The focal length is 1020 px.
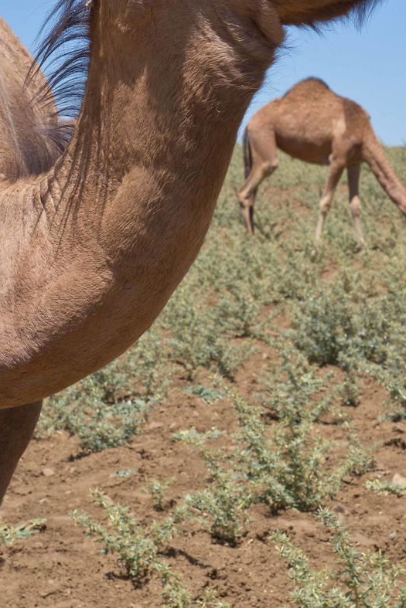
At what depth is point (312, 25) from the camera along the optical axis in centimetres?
212

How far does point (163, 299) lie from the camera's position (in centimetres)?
217

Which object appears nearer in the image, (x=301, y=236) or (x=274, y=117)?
(x=301, y=236)

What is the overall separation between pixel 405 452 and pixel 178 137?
15.7ft

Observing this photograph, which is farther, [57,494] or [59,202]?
[57,494]

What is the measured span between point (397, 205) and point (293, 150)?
3.70m

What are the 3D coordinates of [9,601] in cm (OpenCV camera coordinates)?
(-89, 136, 484)

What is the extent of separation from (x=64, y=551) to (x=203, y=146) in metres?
3.69

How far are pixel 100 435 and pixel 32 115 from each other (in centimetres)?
368

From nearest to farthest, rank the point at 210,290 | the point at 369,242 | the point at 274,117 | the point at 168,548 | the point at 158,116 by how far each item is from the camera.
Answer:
the point at 158,116 → the point at 168,548 → the point at 210,290 → the point at 369,242 → the point at 274,117

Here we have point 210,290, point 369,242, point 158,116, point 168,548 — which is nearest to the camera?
point 158,116

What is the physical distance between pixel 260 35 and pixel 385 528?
3823mm

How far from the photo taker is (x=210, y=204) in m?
2.12

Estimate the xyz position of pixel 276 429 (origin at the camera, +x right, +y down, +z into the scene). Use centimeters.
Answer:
(45, 76, 631)

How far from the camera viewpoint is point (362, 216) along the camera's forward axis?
17.8 meters

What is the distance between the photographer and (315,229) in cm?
1618

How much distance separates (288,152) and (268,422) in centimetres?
1340

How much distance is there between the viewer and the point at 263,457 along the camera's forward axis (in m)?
5.64

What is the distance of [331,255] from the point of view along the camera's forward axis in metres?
13.1

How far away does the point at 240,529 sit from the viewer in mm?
5283

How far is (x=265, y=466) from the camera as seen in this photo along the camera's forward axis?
567 cm

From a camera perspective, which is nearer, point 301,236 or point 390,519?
point 390,519

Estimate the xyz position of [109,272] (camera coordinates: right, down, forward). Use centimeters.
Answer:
(-19, -7, 212)
